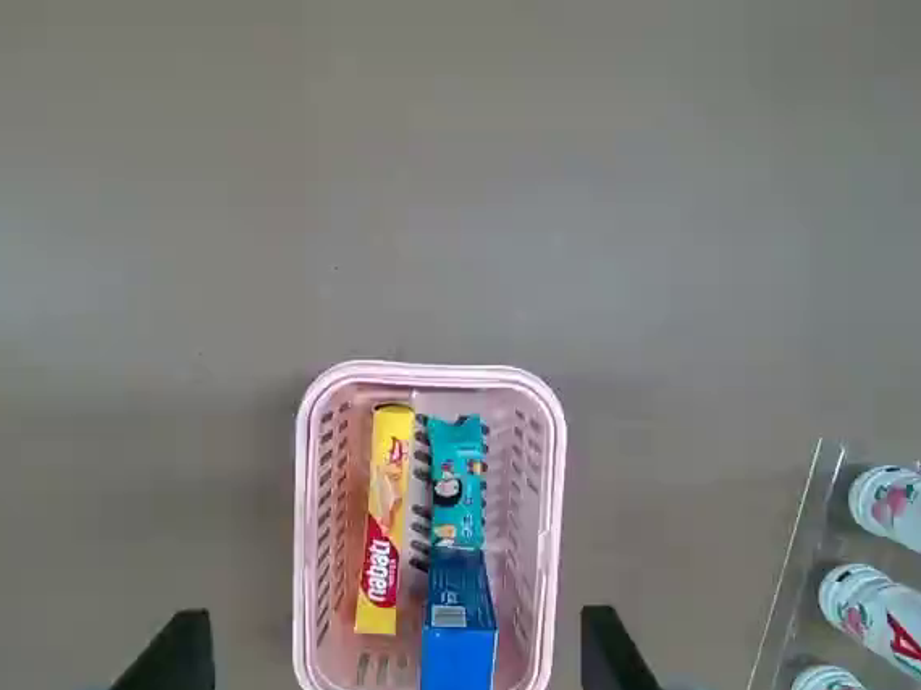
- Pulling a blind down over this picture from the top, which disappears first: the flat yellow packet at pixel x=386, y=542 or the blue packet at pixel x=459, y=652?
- The flat yellow packet.
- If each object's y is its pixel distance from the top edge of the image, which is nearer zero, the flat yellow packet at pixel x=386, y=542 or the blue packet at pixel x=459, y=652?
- The flat yellow packet.
